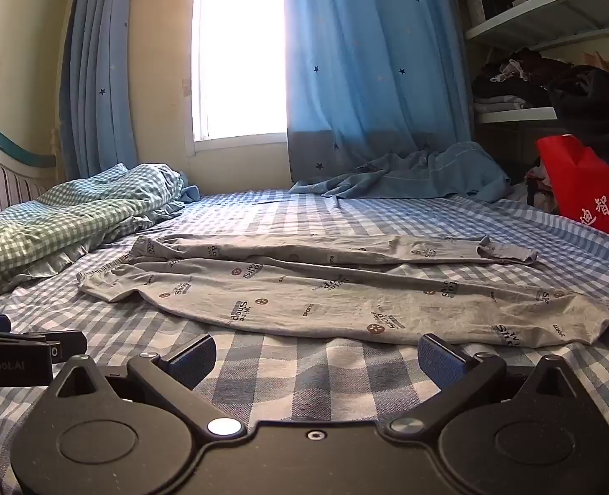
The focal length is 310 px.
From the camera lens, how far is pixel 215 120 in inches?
59.18

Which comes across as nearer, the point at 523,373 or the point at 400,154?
the point at 523,373

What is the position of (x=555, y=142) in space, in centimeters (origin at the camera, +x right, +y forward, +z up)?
(62.5, 56.4, 27.4)

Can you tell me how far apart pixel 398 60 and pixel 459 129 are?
47.8cm

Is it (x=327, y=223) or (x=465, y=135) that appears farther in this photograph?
(x=465, y=135)

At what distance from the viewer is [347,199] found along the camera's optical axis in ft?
3.72

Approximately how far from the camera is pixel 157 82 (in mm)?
1348

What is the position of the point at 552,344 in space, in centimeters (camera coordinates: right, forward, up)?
(24.1, 22.3, -9.2)

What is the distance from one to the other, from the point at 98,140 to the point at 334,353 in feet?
5.24

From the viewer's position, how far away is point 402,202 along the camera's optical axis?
104.1 cm

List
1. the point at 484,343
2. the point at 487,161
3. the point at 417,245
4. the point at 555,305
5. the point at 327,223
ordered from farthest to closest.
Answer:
1. the point at 487,161
2. the point at 327,223
3. the point at 417,245
4. the point at 555,305
5. the point at 484,343

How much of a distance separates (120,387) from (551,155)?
0.90m

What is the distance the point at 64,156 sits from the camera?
126.3 centimetres

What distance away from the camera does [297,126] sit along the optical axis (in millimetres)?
1436

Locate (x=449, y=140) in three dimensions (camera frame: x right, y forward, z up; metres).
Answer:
(0.735, 1.410, 0.554)

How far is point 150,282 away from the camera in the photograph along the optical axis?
0.47m

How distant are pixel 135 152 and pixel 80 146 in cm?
32.4

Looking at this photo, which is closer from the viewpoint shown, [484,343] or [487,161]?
[484,343]

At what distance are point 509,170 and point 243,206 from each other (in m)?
1.13

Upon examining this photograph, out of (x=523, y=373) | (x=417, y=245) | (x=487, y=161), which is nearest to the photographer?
(x=523, y=373)

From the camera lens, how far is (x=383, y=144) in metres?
1.49

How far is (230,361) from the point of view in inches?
10.27

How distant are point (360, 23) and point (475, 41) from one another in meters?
0.64
